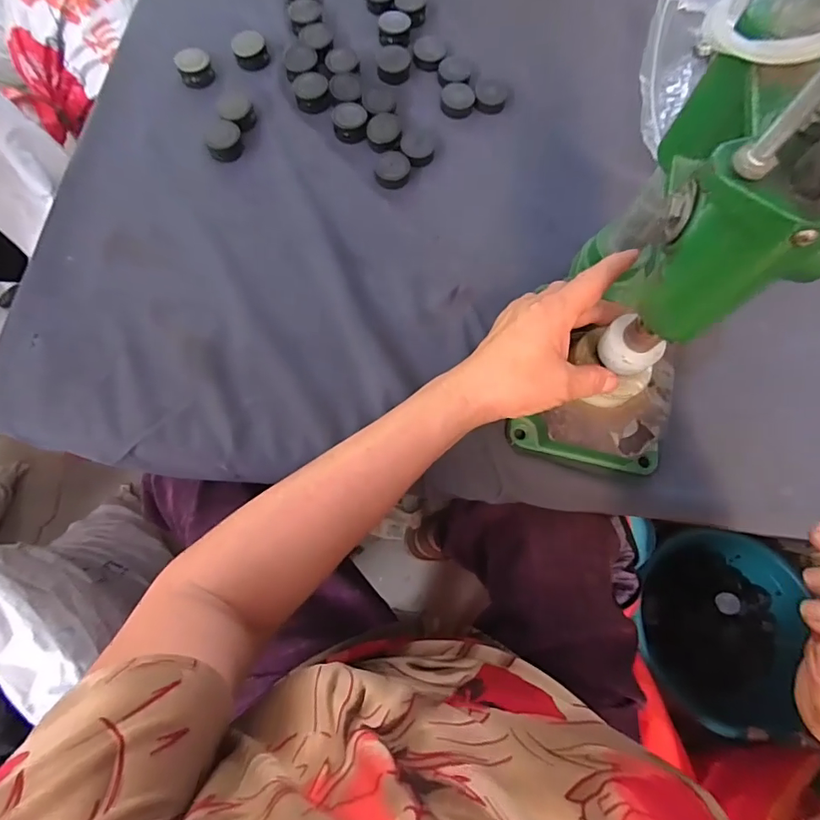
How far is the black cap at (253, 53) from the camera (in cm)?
48.2
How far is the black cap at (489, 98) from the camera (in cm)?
48.1
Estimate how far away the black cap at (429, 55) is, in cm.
49.1
